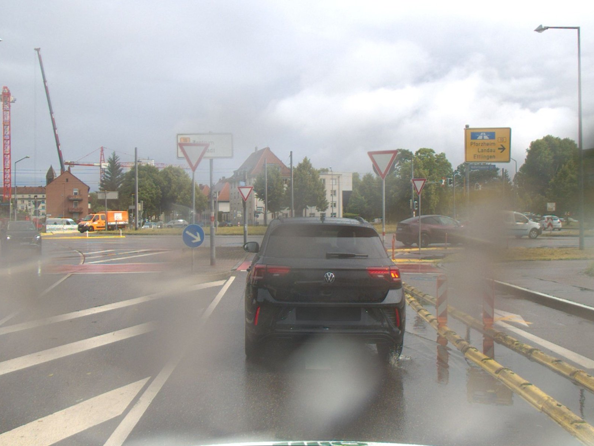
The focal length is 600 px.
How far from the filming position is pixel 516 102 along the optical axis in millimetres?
19428

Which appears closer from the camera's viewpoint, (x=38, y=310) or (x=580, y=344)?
(x=580, y=344)

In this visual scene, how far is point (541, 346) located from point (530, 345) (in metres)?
0.18

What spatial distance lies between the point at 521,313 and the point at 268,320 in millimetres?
5821

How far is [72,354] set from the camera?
699 cm

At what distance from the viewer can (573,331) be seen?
8.53 metres

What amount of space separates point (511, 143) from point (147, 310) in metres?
14.1

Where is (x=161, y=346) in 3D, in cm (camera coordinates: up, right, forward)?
(-137, -158, 697)

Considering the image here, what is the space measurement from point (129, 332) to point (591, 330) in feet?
21.4

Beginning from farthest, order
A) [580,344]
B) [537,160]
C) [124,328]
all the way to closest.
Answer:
[537,160] → [124,328] → [580,344]

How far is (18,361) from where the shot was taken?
6.59 m

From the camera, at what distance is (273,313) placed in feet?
19.9

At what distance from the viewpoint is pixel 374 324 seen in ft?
20.1

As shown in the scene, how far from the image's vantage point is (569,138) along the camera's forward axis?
755 inches

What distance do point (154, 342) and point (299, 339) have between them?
2.43 metres

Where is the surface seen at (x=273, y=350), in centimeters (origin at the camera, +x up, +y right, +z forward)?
(-121, -24, 599)

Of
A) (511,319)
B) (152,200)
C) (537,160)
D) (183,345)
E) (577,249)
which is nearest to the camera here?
(183,345)

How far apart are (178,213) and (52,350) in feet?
27.0

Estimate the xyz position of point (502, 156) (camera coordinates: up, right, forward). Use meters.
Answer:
(2.09, 6.76, 19.85)

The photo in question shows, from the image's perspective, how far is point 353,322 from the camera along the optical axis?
6000 mm

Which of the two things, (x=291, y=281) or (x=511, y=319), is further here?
(x=511, y=319)

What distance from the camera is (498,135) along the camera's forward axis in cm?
1979

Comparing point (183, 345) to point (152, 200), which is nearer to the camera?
point (183, 345)
